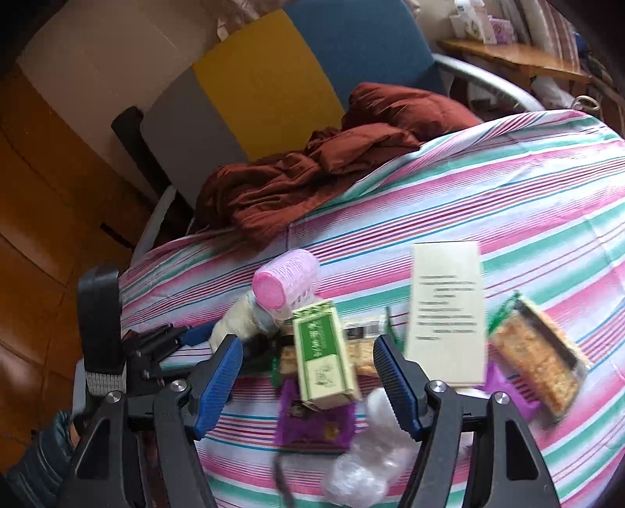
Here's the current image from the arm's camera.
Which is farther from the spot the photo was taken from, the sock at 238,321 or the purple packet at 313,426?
The sock

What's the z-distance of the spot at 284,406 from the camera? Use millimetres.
169 millimetres

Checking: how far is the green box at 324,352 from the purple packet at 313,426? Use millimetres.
60 millimetres

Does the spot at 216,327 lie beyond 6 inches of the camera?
Yes

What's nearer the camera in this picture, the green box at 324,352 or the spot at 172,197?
The green box at 324,352

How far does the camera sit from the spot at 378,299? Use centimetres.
20.5 centimetres

